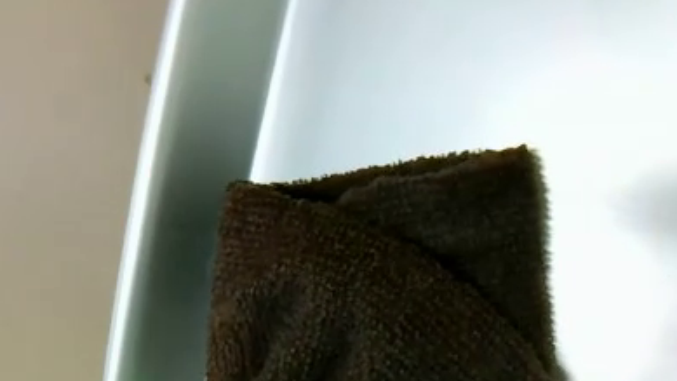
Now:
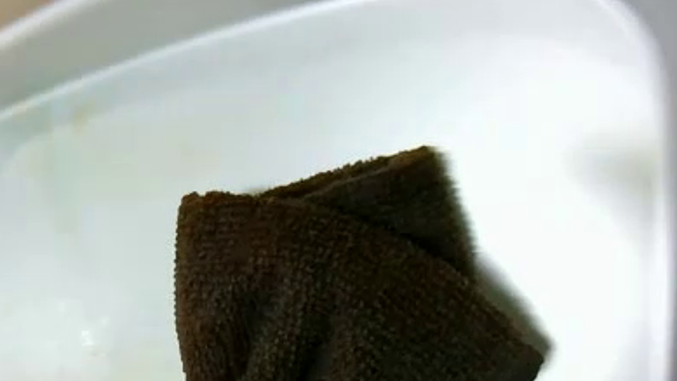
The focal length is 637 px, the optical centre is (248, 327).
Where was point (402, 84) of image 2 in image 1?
out of view
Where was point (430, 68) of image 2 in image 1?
out of view
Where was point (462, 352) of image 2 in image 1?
moved
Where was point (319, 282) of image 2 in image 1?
moved
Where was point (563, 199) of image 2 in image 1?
out of view
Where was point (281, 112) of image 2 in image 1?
out of view
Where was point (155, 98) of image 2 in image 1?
out of view
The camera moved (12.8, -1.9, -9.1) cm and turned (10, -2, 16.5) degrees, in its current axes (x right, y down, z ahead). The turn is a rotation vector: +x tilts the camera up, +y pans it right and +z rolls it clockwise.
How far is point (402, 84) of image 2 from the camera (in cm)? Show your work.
Match in image 1: out of view, so can't triangulate
Estimated depth: about 13.5 cm
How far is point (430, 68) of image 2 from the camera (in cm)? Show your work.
Match in image 1: out of view, so can't triangulate
Estimated depth: about 13.1 cm
